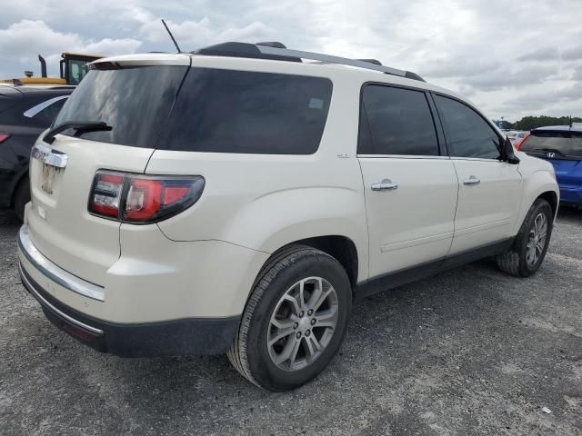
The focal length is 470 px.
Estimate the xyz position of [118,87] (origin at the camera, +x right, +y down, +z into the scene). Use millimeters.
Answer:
(-848, -642, 2309)

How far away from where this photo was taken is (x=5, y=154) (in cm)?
482

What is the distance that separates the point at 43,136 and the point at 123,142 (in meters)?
0.95

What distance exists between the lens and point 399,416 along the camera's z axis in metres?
2.41

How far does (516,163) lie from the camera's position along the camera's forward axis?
13.5 feet

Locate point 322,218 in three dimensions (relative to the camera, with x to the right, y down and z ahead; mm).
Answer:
(164, 2, 2447)

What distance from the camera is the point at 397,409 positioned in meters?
2.46

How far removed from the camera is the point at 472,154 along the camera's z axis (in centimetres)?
373

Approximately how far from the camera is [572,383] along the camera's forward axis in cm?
280

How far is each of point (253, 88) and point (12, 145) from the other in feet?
12.1

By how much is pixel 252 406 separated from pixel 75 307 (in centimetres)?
101

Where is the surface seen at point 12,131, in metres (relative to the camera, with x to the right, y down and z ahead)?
(-2.90, -0.90, 4.88)

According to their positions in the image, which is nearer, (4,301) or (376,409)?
(376,409)

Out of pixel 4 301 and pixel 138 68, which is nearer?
pixel 138 68

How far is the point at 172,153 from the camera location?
6.58ft

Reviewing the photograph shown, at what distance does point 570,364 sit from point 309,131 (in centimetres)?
228

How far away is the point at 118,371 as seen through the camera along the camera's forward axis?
2.67 metres

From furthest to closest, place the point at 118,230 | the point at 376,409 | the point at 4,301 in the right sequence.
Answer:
1. the point at 4,301
2. the point at 376,409
3. the point at 118,230

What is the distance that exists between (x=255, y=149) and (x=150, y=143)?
49 cm

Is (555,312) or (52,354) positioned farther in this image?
(555,312)

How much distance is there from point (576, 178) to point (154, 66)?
7325 mm

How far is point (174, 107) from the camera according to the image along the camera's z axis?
6.80 feet

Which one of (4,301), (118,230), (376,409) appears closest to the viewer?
(118,230)
